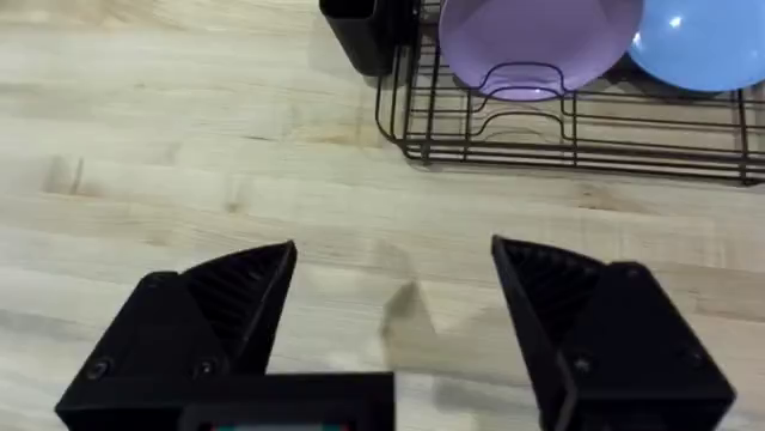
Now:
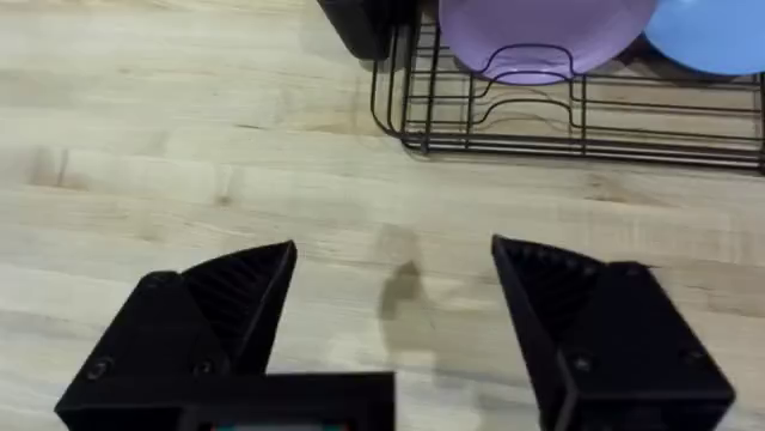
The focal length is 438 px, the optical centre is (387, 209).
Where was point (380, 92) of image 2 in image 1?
[384, 106]
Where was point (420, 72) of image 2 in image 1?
[420, 88]
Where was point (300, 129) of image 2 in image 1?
[307, 141]
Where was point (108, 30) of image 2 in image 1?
[126, 49]
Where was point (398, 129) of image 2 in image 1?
[400, 138]
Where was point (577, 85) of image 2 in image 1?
[568, 101]
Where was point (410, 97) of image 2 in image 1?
[412, 111]
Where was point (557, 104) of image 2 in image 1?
[549, 117]
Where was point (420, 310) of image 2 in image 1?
[420, 313]
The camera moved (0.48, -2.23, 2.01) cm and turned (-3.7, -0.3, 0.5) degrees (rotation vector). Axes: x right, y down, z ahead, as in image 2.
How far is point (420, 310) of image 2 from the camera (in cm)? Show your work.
In image 1: (420, 313)
Lens distortion: small
With the camera's turn undone = (420, 313) rotated by (3.7, 0.3, -0.5) degrees = (423, 283)
Shift in y = 283 - 310 = -27 px
Pixels from centre = 283 - 209 = 74 px
Depth = (focal length * move down - pixels from centre * move ahead) / shift = (438 * (-2.23) - 74 * 2.01) / (-27) = (-976.74 - 148.74) / (-27) = -1125.48 / (-27) = 41.7 cm
